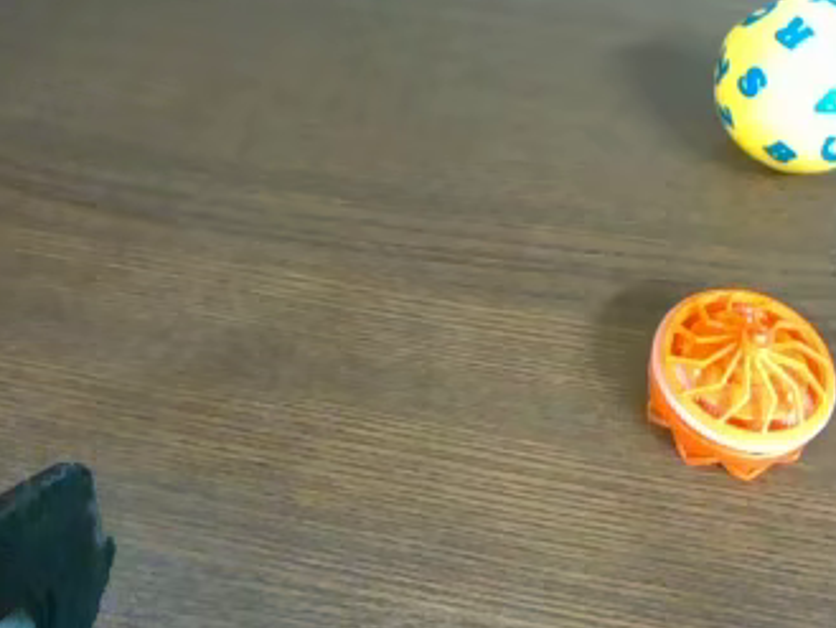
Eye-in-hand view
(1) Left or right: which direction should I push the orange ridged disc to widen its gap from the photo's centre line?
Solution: Right
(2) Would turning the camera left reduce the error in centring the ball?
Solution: No
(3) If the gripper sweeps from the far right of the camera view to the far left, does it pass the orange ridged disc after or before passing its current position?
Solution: Before
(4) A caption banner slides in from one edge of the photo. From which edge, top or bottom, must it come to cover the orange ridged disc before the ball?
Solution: Bottom
